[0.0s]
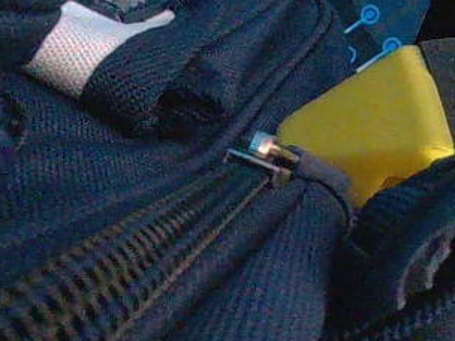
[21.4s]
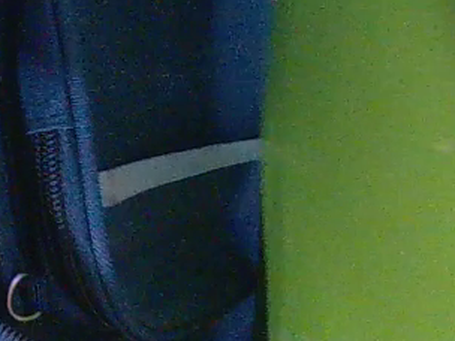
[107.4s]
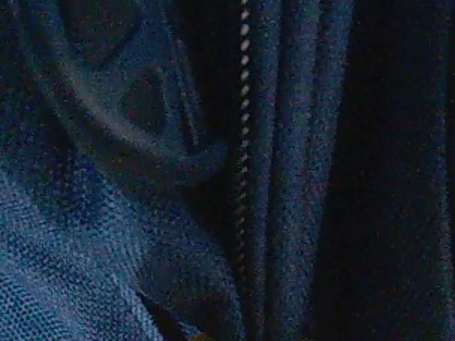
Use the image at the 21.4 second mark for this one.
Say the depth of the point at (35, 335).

0.153 meters

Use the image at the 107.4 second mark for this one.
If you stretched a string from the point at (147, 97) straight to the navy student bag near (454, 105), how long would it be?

0.046 meters

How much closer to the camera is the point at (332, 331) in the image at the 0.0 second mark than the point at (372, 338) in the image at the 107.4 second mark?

0.024 meters

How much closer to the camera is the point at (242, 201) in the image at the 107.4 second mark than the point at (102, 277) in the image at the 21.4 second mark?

0.082 meters

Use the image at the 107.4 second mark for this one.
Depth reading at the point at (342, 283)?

0.097 meters

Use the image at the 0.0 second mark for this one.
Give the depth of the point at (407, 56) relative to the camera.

0.130 meters

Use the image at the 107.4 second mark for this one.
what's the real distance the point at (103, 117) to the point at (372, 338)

0.057 meters

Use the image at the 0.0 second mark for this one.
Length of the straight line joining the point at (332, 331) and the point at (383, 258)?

0.012 meters

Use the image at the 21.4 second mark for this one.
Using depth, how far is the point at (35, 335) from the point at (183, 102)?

0.097 meters

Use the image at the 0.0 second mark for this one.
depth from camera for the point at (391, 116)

0.123 meters

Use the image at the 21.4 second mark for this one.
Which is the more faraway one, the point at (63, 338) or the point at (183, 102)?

the point at (183, 102)

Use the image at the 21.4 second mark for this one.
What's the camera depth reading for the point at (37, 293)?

0.154 meters

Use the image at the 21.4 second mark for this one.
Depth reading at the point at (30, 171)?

0.148 meters

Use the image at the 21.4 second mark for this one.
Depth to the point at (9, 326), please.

0.146 meters

